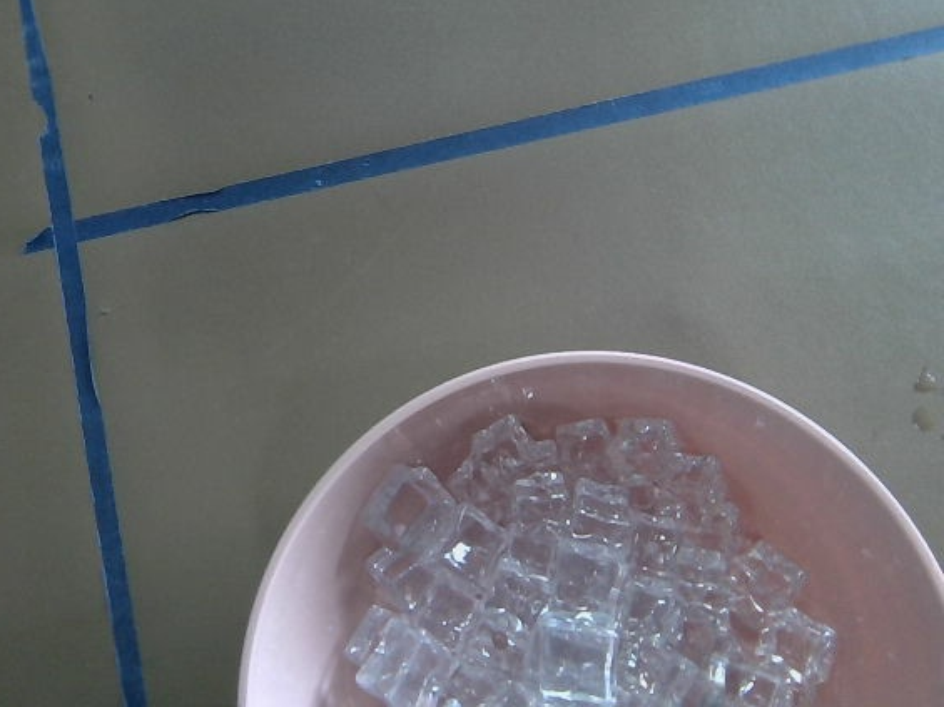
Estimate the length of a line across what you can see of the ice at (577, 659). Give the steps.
Actual size: about 2.8 cm
Opposite edges: (530, 659), (614, 659)
Size in pixels = 614 - 530 = 84 px
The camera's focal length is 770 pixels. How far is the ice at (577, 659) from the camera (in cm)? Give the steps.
Depth = focal length * actual size / size in pixels = 770 * 2.8 / 84 = 25.7 cm
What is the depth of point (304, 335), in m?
0.329
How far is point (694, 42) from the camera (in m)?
0.326
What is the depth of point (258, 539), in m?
0.323
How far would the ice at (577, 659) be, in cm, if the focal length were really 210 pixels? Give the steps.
Depth = focal length * actual size / size in pixels = 210 * 2.8 / 84 = 7.0 cm
